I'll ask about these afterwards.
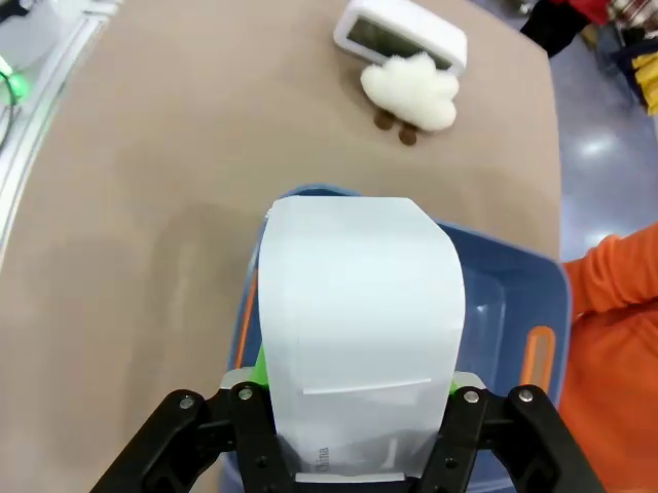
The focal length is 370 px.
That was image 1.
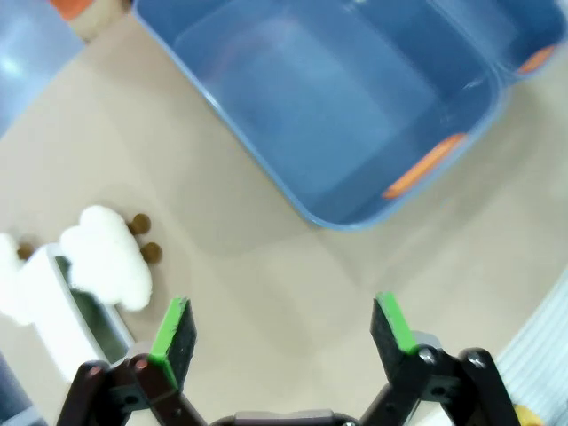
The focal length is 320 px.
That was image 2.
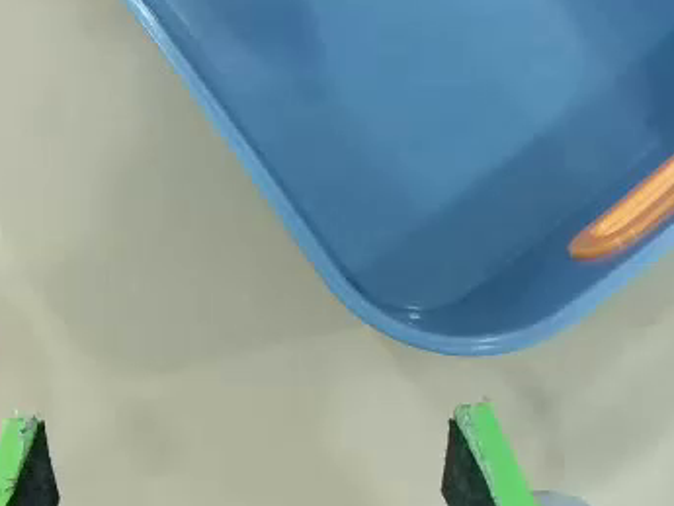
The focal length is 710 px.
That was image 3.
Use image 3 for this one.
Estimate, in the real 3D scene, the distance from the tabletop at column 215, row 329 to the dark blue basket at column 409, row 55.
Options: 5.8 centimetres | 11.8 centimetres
11.8 centimetres
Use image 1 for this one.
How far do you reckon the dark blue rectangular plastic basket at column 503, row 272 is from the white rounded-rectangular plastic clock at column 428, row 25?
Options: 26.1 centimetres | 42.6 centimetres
26.1 centimetres
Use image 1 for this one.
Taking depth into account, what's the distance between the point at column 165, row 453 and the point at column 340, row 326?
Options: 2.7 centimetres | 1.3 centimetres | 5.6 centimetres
5.6 centimetres
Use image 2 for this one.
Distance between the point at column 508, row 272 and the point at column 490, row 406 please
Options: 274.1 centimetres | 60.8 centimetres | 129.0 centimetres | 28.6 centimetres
28.6 centimetres
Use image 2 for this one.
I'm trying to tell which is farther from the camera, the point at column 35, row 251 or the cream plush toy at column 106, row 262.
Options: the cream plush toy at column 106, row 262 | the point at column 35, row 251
the point at column 35, row 251
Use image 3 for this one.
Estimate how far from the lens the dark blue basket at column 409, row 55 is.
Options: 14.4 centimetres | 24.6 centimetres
24.6 centimetres
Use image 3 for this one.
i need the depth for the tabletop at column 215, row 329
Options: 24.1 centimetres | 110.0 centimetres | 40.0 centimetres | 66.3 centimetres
24.1 centimetres
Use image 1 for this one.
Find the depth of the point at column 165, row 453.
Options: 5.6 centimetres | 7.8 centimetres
7.8 centimetres
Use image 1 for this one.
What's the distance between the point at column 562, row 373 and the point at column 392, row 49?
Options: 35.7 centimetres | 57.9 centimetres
35.7 centimetres
